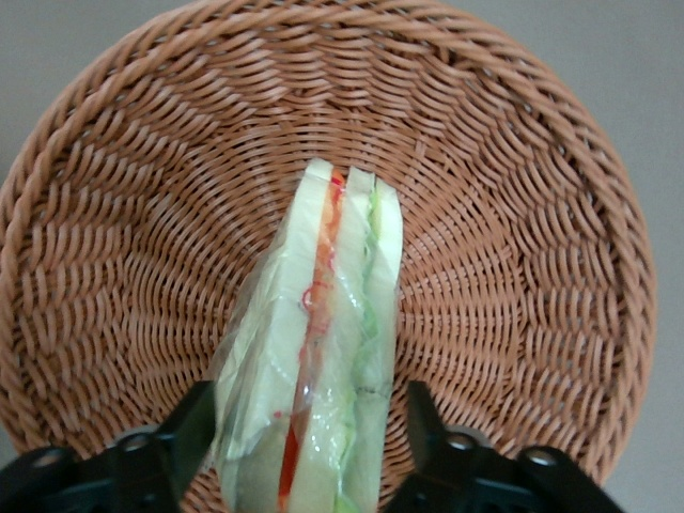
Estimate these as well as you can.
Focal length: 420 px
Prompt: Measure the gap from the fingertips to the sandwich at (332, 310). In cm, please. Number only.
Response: 4.2

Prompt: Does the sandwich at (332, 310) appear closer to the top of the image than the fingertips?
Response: yes

